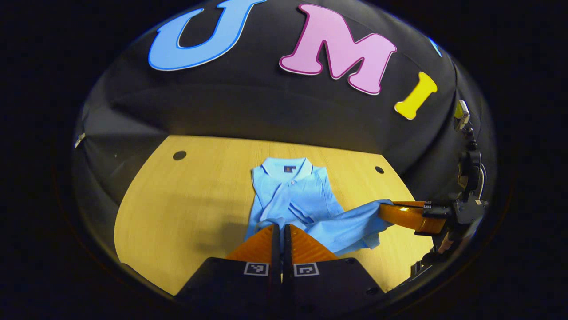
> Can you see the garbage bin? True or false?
false
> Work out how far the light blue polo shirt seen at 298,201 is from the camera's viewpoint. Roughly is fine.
365 millimetres
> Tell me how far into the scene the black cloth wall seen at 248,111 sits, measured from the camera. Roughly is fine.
402 millimetres
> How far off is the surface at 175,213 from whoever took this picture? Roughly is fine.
264 millimetres
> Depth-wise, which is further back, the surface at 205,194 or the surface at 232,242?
the surface at 205,194
